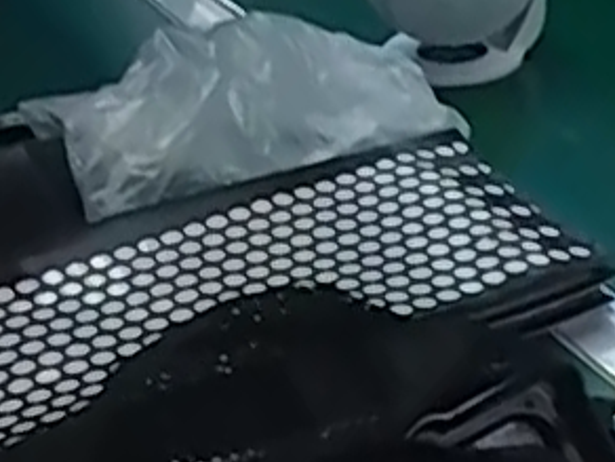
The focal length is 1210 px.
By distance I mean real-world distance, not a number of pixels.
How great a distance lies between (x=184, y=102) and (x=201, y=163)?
32mm

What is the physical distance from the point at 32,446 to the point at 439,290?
18.4 centimetres

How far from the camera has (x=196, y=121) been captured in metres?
0.580

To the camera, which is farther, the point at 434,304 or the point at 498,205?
the point at 498,205

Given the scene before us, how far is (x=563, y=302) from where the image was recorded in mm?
521

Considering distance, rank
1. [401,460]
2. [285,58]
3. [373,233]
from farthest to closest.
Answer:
[285,58] → [373,233] → [401,460]

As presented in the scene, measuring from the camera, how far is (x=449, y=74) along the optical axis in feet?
2.508

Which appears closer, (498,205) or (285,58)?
(498,205)

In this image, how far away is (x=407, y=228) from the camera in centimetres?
54.9

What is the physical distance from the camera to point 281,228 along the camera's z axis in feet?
1.816

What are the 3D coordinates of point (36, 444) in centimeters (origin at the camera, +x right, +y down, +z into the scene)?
(-9.2, 7.2, 41.0)

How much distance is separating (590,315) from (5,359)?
0.256 m

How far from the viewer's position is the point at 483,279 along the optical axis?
510 mm

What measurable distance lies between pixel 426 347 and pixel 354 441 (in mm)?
56

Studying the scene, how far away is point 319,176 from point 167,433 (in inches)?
7.70

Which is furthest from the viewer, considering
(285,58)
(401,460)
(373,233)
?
(285,58)

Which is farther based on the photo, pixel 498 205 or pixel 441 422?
pixel 498 205

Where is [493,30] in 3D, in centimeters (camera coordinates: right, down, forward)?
(11.8, -12.6, 76.9)

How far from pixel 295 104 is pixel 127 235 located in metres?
0.119

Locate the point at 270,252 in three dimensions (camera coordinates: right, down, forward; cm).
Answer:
(-1.7, 1.0, 54.4)

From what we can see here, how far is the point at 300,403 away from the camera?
1.304ft

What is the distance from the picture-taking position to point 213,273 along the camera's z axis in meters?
0.531

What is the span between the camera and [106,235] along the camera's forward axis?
54.6cm
